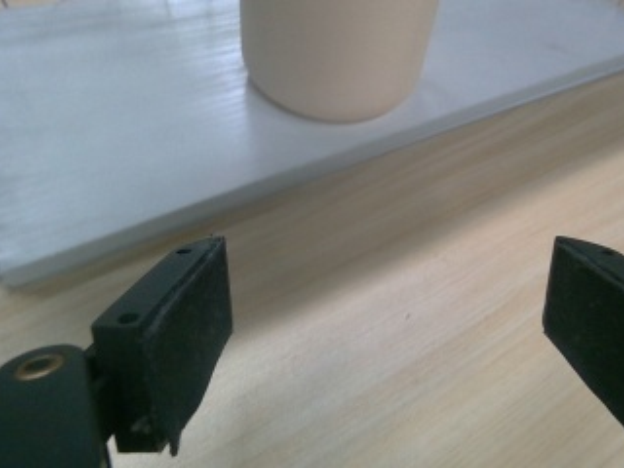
Does the mug at [338, 53] fall at a range of less than 320 millimeters from the camera?

Yes.

Does the point at [213, 209] fall at a range of less than 420 millimeters from the camera?

Yes.

Does the point at [369, 30] fall at a range of less than 370 millimeters from the camera?

Yes.

Does the point at [597, 435] fall at a range of less than 100 millimeters from the camera?

No.

Does the point at [49, 55] fall at a range of less than 94 millimeters from the camera?

No.

Does the point at [494, 234] fall at a range of less than 430 millimeters from the camera?

Yes.

Depth to the point at [482, 65], please. Answer in millimeters. Number only.

231

